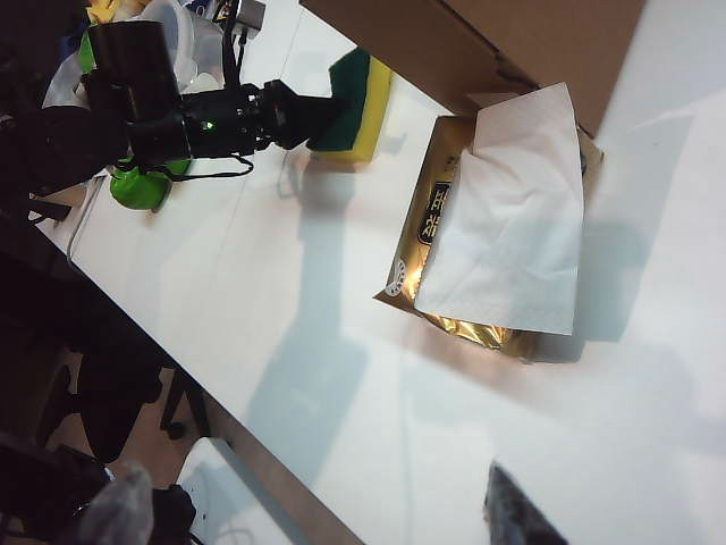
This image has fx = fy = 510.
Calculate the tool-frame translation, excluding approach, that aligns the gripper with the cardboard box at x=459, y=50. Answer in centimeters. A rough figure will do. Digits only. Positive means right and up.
[5, 4]
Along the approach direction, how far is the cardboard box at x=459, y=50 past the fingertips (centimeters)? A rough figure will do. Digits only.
22
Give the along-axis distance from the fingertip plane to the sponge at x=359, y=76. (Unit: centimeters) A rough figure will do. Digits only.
44
